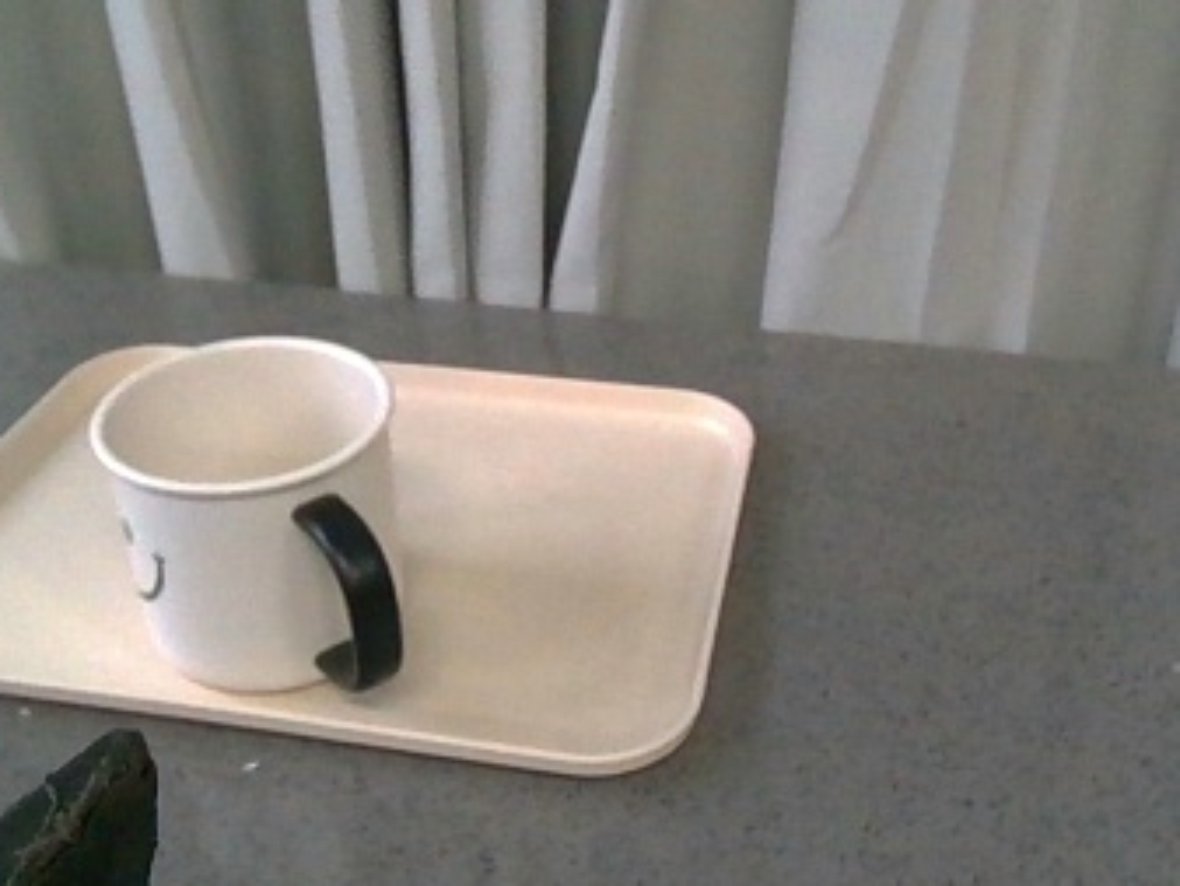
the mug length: 11.7 centimetres
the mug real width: 8.1 centimetres
